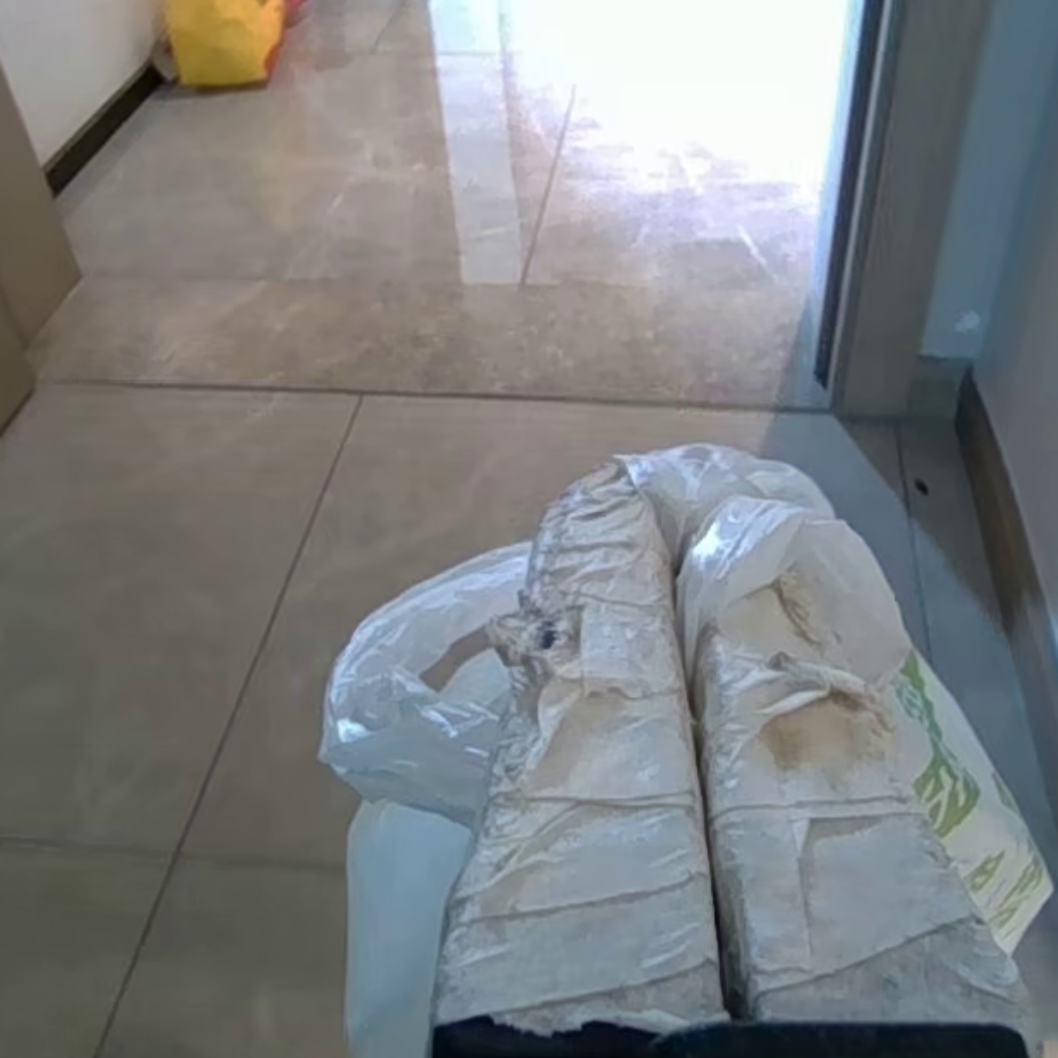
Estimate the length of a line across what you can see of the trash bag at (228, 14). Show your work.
True span ~ 20.5 cm
Edge pixels: (165, 14), (284, 14)
Apparent span = 284 - 165 = 119 px
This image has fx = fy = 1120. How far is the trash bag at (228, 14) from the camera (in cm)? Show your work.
Distance = focal length * true span / apparent span = 1120 * 20.5 / 119 = 192.9 cm
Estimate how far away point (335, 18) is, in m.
2.250
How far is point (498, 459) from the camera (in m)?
1.219
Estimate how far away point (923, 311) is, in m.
1.158
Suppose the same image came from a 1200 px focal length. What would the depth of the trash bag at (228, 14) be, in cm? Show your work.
Distance = focal length * true span / apparent span = 1200 * 20.5 / 119 = 206.7 cm
